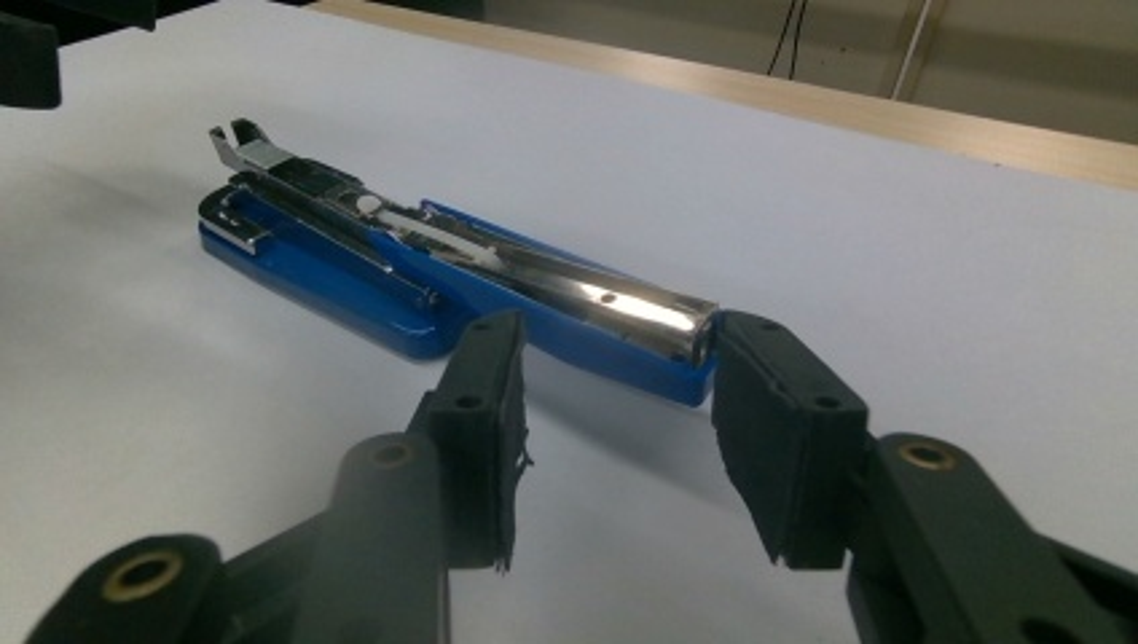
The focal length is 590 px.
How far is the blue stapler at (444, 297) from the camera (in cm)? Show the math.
Actual span: about 4.7 cm
Opposite edges: (421, 358), (476, 218)
Span in pixels = sqrt((476 - 421)^2 + (358 - 218)^2) = 150 px
Distance from the camera = focal length * actual span / span in pixels = 590 * 4.7 / 150 = 18.5 cm
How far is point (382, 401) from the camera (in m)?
0.173
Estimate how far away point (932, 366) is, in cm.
17.4
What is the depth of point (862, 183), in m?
0.250
